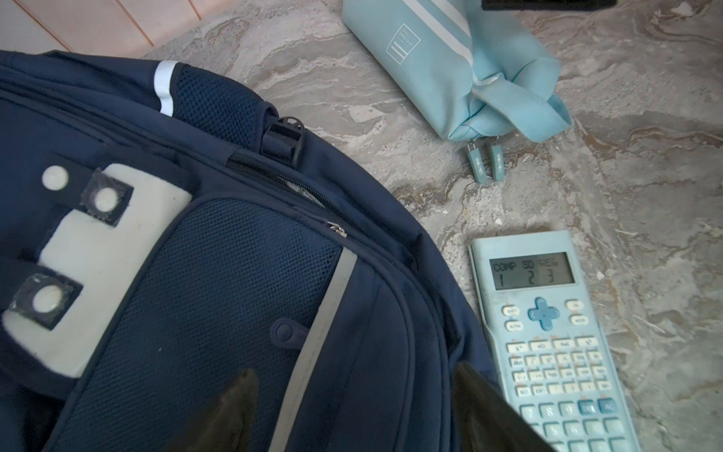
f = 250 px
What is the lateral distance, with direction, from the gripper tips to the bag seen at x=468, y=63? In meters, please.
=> 0.099 m to the right.
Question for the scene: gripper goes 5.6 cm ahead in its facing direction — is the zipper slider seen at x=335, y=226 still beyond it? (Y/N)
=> Y.
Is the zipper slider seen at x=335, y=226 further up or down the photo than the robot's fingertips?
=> Up.
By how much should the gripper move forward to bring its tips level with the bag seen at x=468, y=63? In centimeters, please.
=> 18.7 cm.
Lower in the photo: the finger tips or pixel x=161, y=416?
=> Pixel x=161, y=416.
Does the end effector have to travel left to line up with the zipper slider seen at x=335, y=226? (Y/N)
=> Y.
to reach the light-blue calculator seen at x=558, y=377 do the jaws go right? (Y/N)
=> Y.
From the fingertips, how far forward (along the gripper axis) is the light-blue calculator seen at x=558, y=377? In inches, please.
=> 2.0 in.
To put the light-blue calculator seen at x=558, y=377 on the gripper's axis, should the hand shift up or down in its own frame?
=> Down.
